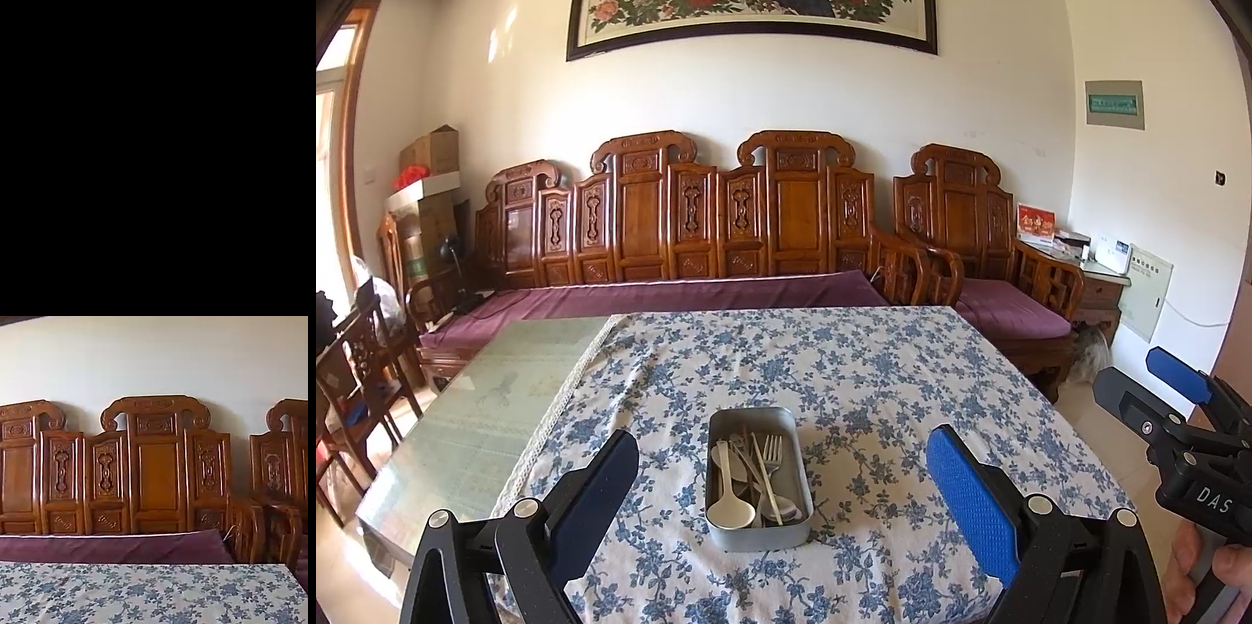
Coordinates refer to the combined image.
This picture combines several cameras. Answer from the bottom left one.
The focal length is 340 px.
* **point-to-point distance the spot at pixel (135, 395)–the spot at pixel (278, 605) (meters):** 1.22
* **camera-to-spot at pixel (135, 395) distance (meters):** 1.65
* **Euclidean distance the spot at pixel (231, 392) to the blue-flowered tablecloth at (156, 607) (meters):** 1.21
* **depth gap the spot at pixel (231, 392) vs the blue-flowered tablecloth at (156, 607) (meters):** 0.93
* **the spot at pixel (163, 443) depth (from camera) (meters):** 1.60
